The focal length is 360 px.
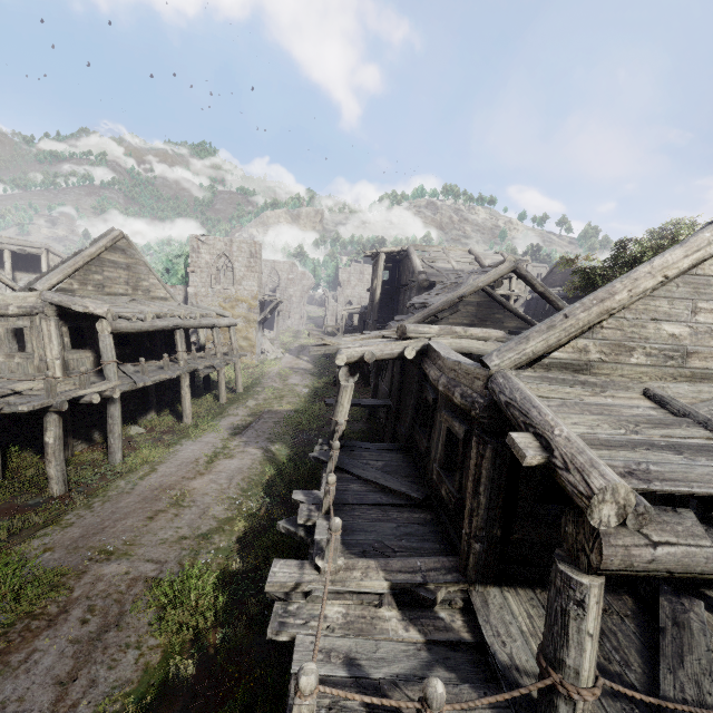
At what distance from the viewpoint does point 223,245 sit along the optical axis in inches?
1256

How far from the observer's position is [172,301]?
67.3 ft

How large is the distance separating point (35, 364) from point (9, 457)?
3206 mm

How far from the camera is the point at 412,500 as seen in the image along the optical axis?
7.30 m

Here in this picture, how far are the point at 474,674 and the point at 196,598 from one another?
5.43 m

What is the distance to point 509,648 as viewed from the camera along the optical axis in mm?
4301

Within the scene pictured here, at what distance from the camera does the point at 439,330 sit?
10438 mm

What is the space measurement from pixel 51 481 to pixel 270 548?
7.09 m

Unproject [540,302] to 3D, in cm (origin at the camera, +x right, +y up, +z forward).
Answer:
(1922, 563, 3716)

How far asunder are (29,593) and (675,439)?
419 inches

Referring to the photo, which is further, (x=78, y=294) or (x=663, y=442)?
(x=78, y=294)

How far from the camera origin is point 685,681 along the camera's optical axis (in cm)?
402

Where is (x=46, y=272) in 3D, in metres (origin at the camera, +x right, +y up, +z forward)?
(-13.33, 3.61, 15.32)

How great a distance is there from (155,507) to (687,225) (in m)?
30.7

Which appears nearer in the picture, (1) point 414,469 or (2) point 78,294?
(1) point 414,469

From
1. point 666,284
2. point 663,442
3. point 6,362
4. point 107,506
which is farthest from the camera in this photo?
point 6,362

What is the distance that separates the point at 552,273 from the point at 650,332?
35.2 meters

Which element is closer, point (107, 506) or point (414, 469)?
point (414, 469)

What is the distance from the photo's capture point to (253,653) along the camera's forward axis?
6.06 m

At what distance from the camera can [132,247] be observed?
17.1m

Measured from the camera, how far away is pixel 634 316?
544cm

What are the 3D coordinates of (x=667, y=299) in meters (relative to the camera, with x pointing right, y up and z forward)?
(4.72, 0.87, 5.40)

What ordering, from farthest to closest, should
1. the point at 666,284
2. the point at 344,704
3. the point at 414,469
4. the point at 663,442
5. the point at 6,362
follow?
the point at 6,362 → the point at 414,469 → the point at 666,284 → the point at 663,442 → the point at 344,704
